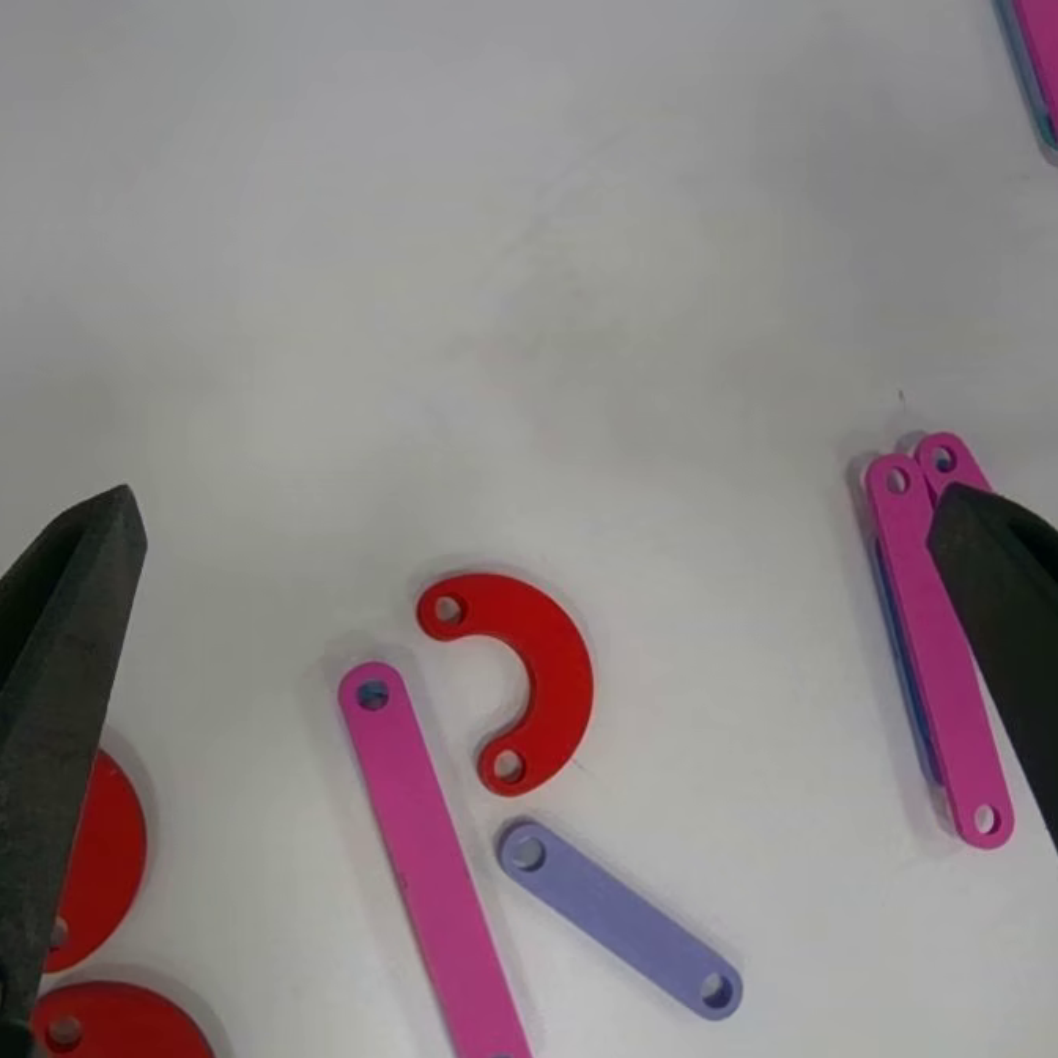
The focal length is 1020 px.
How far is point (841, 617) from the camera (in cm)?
33.5
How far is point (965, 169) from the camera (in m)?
0.370
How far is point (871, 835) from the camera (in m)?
0.325
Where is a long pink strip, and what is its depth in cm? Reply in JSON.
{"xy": [898, 493], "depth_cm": 33.3}
